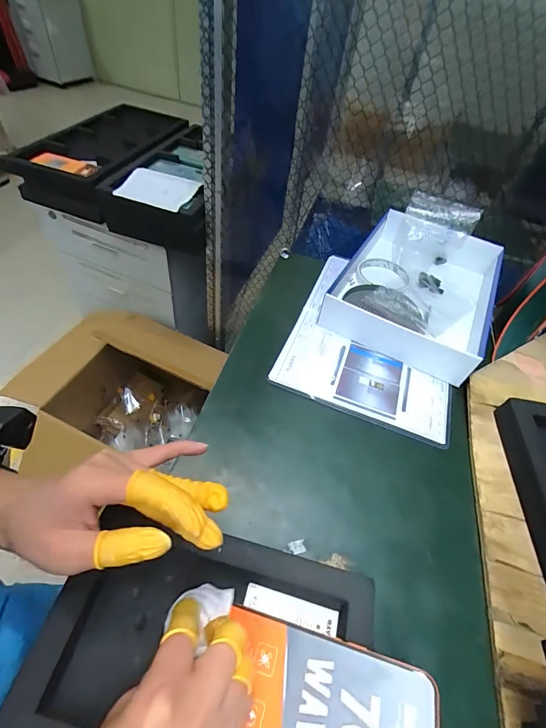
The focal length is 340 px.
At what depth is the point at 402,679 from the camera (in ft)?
0.697

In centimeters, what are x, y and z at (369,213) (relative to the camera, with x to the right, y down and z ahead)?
(19.1, -29.6, 67.5)

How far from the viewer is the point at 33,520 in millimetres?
208

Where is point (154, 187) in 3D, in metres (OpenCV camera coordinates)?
(-0.335, -0.498, 0.969)

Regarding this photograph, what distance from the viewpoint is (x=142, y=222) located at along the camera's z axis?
82.6 cm

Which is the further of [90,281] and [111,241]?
[90,281]

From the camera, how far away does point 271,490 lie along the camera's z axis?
335 millimetres

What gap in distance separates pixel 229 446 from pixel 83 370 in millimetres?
911

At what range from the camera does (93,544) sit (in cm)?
19.7

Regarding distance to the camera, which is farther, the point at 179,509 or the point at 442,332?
the point at 442,332

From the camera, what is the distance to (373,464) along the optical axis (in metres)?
0.342

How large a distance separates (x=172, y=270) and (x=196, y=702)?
0.867 metres

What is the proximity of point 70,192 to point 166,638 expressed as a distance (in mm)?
997

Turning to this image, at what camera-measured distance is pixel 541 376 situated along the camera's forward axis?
1.477ft

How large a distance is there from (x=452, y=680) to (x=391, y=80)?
67.7cm

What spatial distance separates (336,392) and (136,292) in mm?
837

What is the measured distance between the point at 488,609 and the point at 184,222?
0.828 m

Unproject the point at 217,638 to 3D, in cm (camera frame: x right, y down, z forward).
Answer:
(-3.2, 15.6, 19.5)

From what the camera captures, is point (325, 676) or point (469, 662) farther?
point (469, 662)

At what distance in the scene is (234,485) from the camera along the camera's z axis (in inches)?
13.28

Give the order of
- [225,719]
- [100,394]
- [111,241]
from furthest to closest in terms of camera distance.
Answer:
[100,394]
[111,241]
[225,719]

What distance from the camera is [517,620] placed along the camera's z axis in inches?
10.76

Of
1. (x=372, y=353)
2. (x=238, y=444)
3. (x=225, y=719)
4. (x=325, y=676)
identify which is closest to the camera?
(x=225, y=719)
